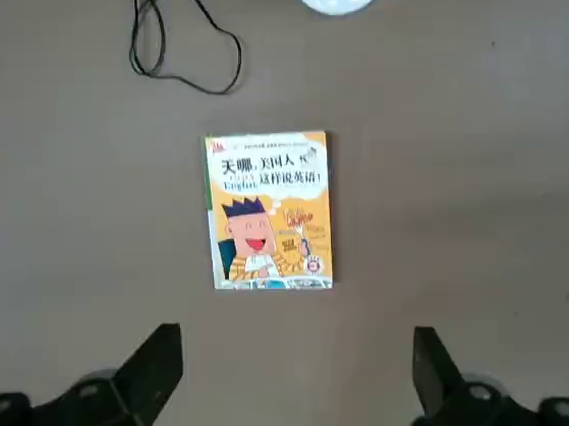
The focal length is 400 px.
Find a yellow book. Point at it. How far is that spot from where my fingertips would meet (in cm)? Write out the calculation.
Where the fingertips would meet: at (299, 331), depth ≈ 15.6 cm
Yellow book: at (269, 209), depth ≈ 57.6 cm
Forward = object depth - fingertip depth = 57.6 - 15.6 = 42.0 cm
Right of the fingertips ≈ -6.6 cm
Down from the fingertips ≈ -4.2 cm
Distance = sqrt(forward^2 + right^2 + down^2) = sqrt(42.0^2 + (-6.6)^2 + (-4.2)^2) = 42.7 cm
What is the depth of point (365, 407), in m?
0.658
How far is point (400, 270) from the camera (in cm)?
61.2
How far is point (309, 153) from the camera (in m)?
0.556
